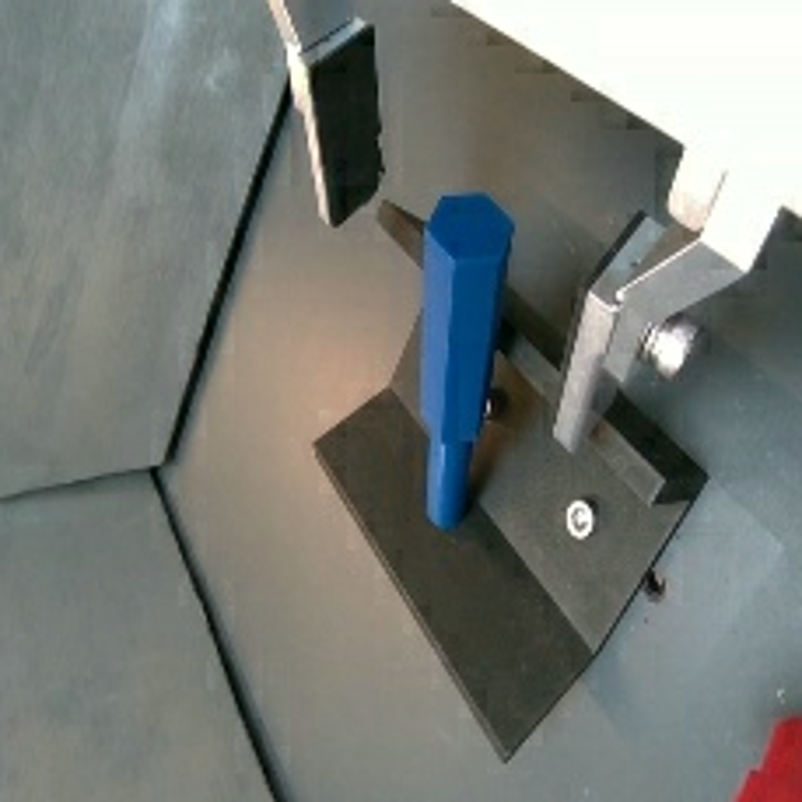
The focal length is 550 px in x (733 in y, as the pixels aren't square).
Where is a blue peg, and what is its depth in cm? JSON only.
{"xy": [471, 236], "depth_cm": 13.4}
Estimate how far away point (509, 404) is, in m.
0.208
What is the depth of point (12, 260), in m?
0.346
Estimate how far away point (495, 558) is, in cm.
20.2
